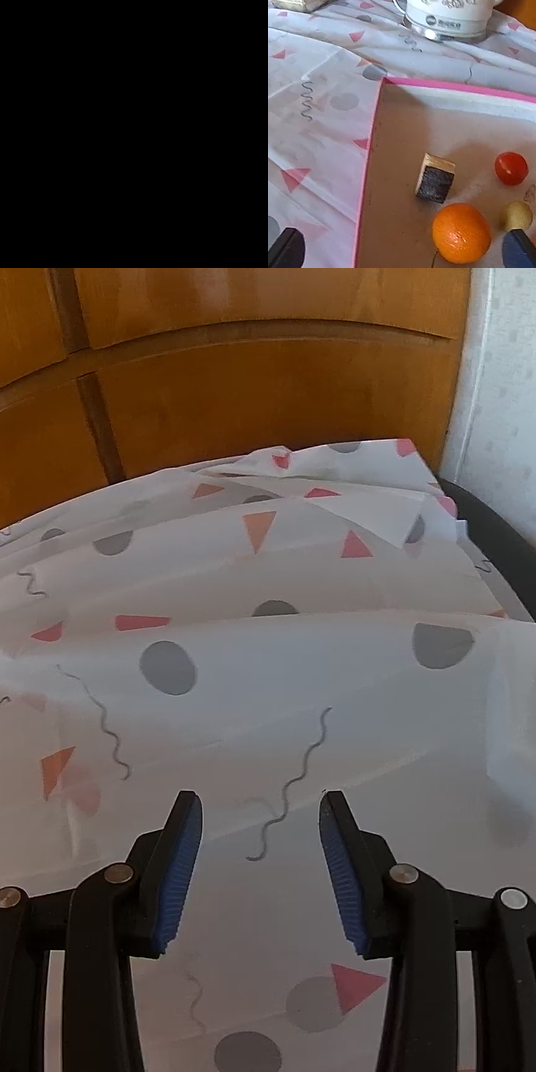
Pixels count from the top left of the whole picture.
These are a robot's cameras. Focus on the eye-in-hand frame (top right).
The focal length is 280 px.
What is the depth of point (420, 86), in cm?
28.6
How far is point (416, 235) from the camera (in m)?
0.196
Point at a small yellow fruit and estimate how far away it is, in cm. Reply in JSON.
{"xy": [517, 214], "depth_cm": 19.1}
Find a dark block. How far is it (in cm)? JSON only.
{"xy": [435, 178], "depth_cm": 19.6}
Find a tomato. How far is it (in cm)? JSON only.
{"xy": [511, 167], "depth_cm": 22.5}
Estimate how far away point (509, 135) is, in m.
0.282
